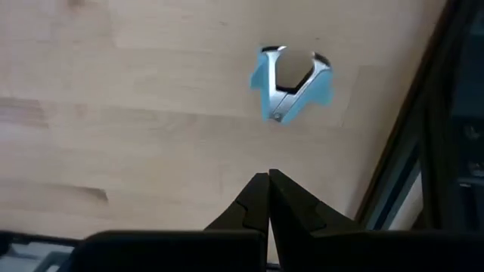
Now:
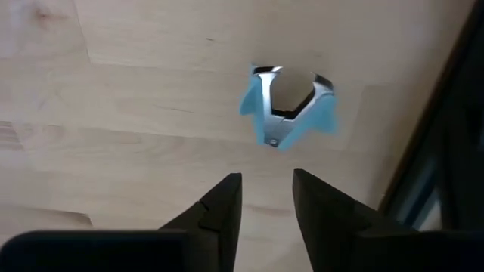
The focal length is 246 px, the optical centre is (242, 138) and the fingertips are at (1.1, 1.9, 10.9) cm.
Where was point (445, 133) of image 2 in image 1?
[425, 108]
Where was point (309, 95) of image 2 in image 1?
[309, 72]
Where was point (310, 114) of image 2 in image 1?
[309, 89]
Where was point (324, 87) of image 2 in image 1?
[322, 63]
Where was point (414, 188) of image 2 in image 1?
[399, 161]
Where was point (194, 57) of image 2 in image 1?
[209, 39]
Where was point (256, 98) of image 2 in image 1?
[263, 75]
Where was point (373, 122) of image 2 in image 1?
[366, 100]
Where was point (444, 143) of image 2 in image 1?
[424, 118]
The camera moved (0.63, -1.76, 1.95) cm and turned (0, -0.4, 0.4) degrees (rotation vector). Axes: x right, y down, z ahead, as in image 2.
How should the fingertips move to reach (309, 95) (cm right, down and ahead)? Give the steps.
Match in image 1: (309, 72)
Lens distortion: small
Without the rotation = (309, 72) rotated by (0, 0.4, -0.4) degrees = (310, 71)
Disparity in y = 71 − 95 = -24 px
Pixels from centre = 71 − 138 = -67 px
Depth = (focal length × move down − pixels from centre × move ahead) ÷ disparity = (246 × (-1.76) − (-67) × 1.95) ÷ (-24) = (-432.96 − (-130.65)) ÷ (-24) = -302.31 ÷ (-24) = 12.6 cm
Right of the camera = (x − centre x) × depth ÷ focal length = (309 − 242) × 12.6 ÷ 246 = 3.4 cm
Down from the camera = (y − centre y) × depth ÷ focal length = (95 − 138) × 12.6 ÷ 246 = -2.2 cm
Offset = (right, down, depth) − fingertips = (3.4, -2.2, 12.6) − (1.1, 1.9, 10.9) = (2.3, -4.1, 1.7) cm
Is that point where the fingertips would close? no
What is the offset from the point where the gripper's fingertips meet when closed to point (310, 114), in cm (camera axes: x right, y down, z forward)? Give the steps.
Match in image 1: (309, 89)
Lens distortion: small
Without the rotation = (309, 89) rotated by (0, 0.4, -0.4) degrees = (311, 88)
Disparity in y = 88 − 114 = -26 px
Pixels from centre = 88 − 138 = -50 px
Depth = (focal length × move down − pixels from centre × move ahead) ÷ disparity = (246 × (-1.76) − (-50) × 1.95) ÷ (-26) = (-432.96 − (-97.5)) ÷ (-26) = -335.46 ÷ (-26) = 12.9 cm
Right of the camera = (x − centre x) × depth ÷ focal length = (310 − 242) × 12.9 ÷ 246 = 3.6 cm
Down from the camera = (y − centre y) × depth ÷ focal length = (114 − 138) × 12.9 ÷ 246 = -1.3 cm
Offset = (right, down, depth) − fingertips = (3.6, -1.3, 12.9) − (1.1, 1.9, 10.9) = (2.5, -3.2, 2.0) cm
Is that point where the fingertips would close? no
